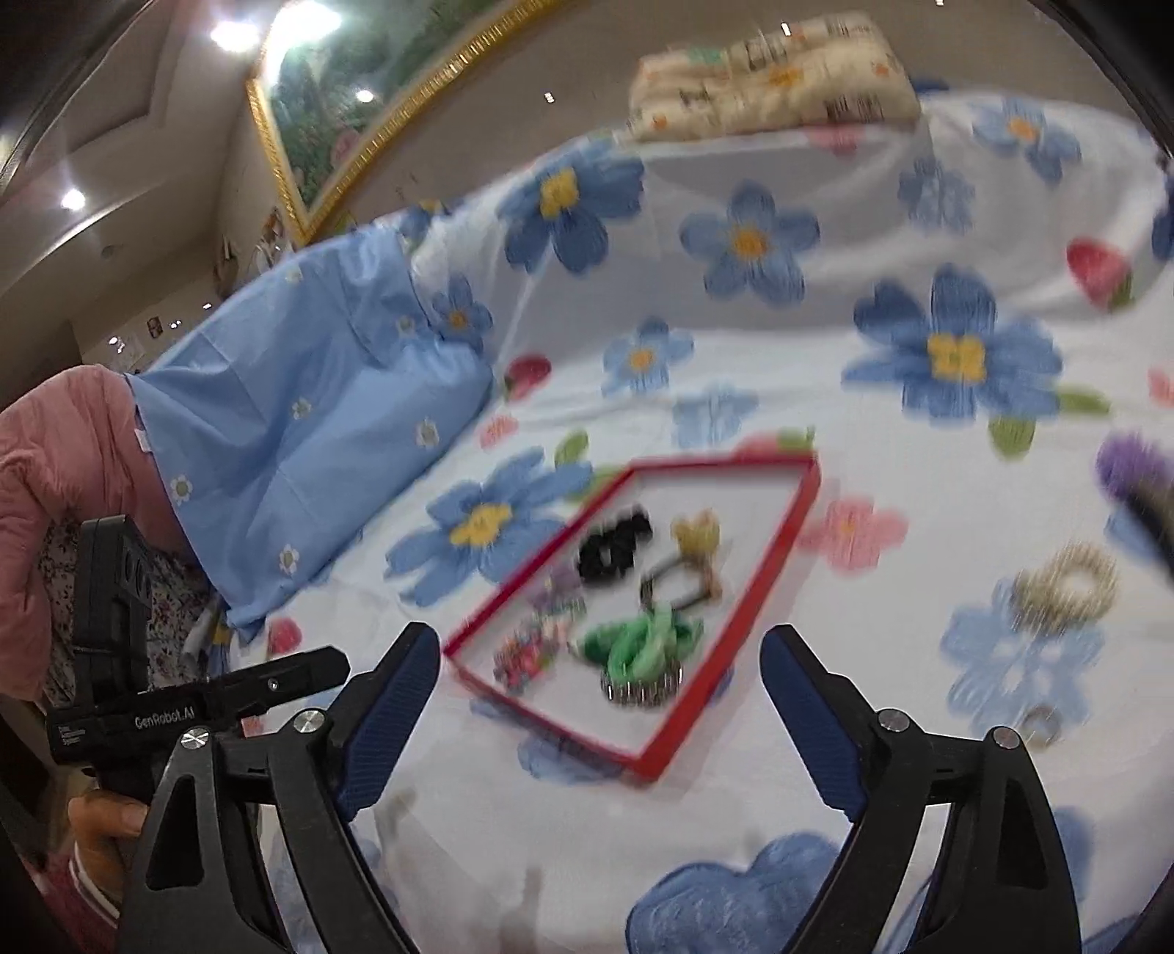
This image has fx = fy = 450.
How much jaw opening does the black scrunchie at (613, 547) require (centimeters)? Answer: Around 7.4 cm across.
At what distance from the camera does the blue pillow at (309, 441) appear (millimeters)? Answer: I'd estimate 684 mm.
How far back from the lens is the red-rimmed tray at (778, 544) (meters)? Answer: It's about 0.285 m away.
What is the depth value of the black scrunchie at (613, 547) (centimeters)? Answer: Maybe 38.8 cm.
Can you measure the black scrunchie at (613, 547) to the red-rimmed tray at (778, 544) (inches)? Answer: I'd say 5.9 in.
